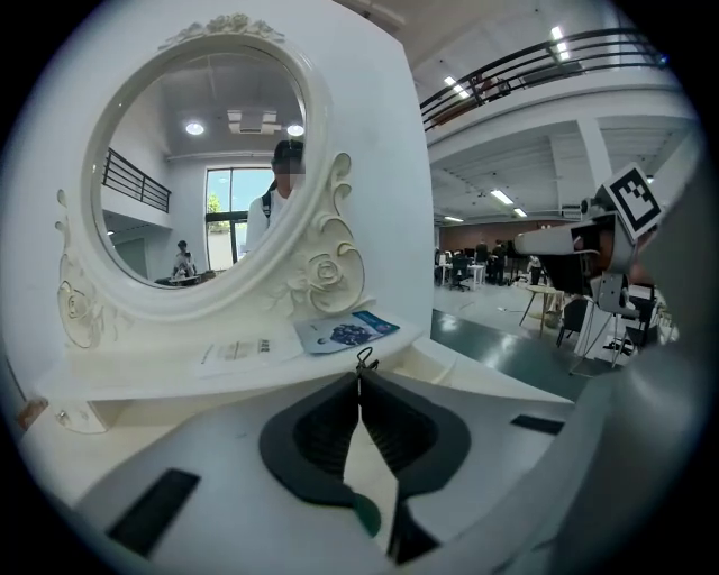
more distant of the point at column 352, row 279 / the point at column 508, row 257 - The point at column 508, row 257.
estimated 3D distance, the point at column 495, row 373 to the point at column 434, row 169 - 335 cm.
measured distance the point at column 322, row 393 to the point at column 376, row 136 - 54 cm.
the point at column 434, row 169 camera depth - 252 cm.
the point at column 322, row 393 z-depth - 8 cm.
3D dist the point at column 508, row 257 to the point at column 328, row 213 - 594 cm.
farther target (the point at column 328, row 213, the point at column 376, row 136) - The point at column 376, row 136.
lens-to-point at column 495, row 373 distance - 24 cm.
